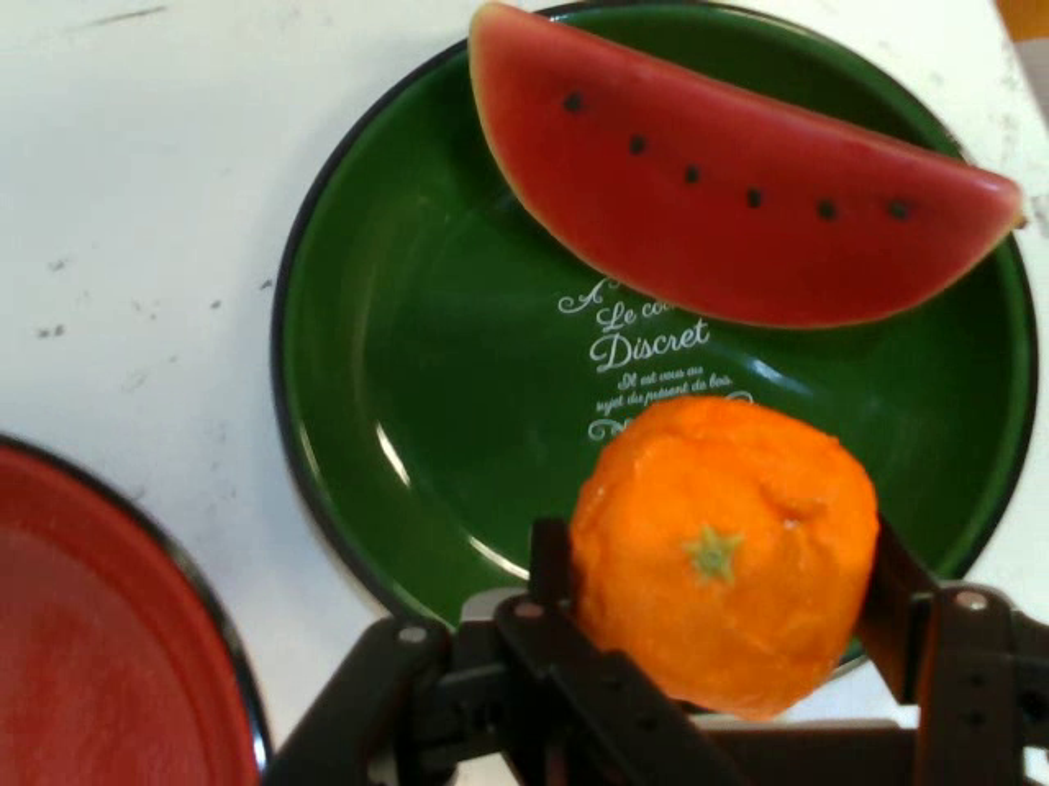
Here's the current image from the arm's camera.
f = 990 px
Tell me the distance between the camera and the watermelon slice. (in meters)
0.273 m
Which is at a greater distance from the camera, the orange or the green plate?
The green plate
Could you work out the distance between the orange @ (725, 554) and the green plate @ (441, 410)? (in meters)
0.172 m
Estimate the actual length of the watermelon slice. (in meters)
0.137 m
